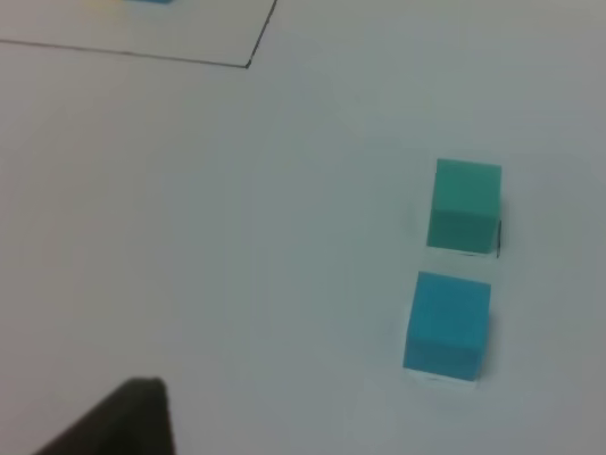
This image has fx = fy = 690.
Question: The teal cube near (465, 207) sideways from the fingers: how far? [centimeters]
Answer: Right 6.5 centimeters.

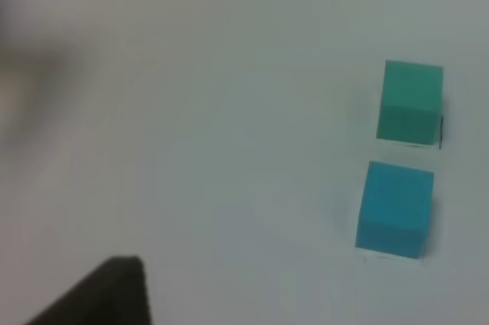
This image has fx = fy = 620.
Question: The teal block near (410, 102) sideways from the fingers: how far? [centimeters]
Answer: Right 6.4 centimeters.

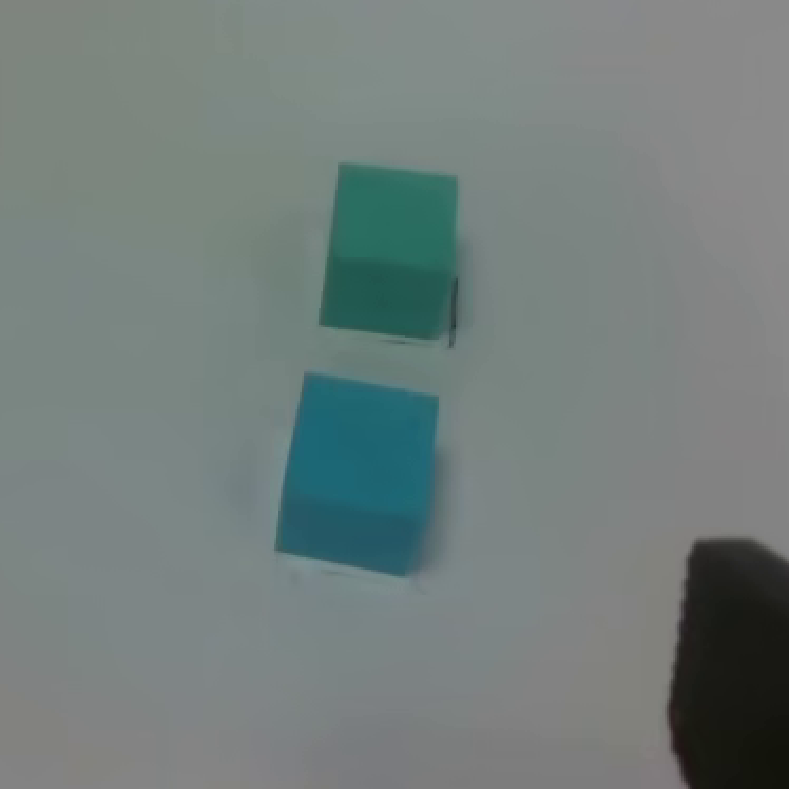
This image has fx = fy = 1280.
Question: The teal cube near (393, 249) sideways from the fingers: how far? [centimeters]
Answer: Right 6.5 centimeters.

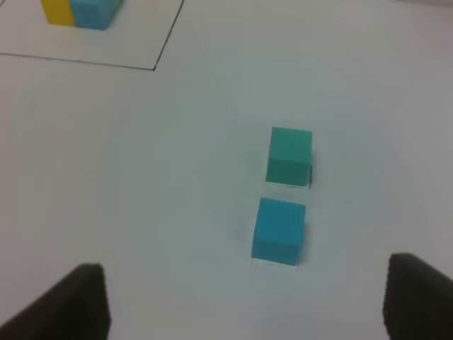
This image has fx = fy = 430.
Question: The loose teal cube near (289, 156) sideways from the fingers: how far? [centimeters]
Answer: Right 6.5 centimeters.

